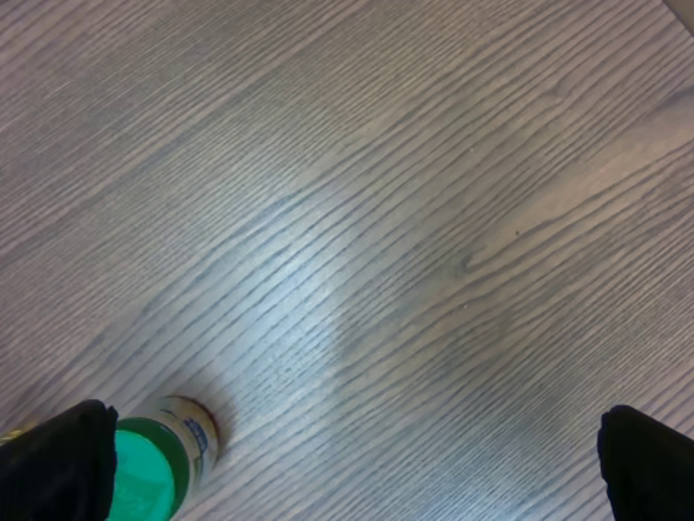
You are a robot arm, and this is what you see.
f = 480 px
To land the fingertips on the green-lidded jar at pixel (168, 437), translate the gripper 11.7 centimetres to the left, 14.1 centimetres down and 13.4 centimetres forward.
